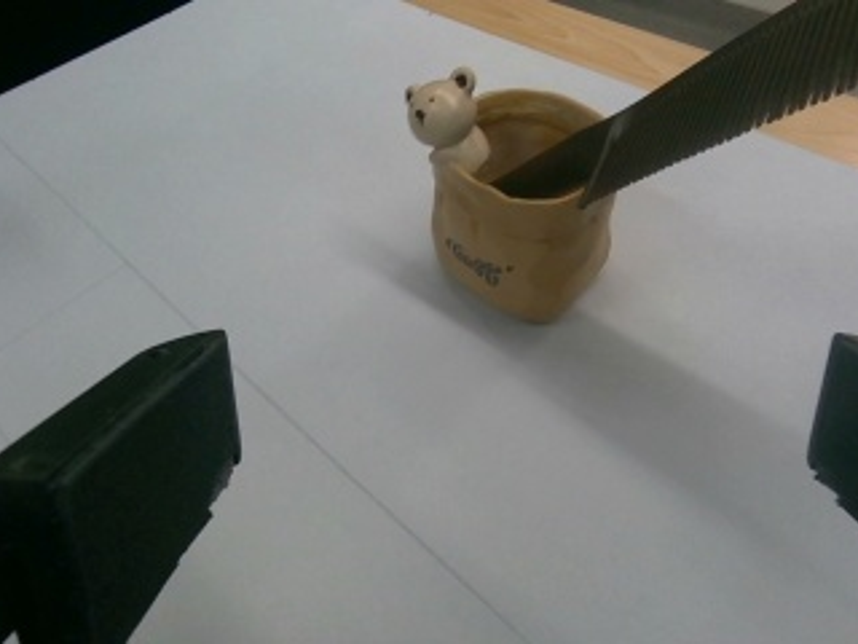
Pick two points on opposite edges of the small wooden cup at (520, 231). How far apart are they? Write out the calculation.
Real size ≈ 9.8 cm
Endpoints: (516, 314), (529, 92)
Size in the image = √((529 − 516)² + (314 − 92)²) = 222 px
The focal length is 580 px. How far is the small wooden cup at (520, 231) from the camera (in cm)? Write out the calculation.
Distance = focal length × real size ÷ size in the image = 580 × 9.8 ÷ 222 = 25.6 cm
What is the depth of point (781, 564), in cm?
20.5
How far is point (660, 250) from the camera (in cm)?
29.6
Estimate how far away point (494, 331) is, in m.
0.28
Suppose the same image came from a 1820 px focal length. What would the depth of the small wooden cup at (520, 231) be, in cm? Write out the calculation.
Distance = focal length × real size ÷ size in the image = 1820 × 9.8 ÷ 222 = 80.3 cm
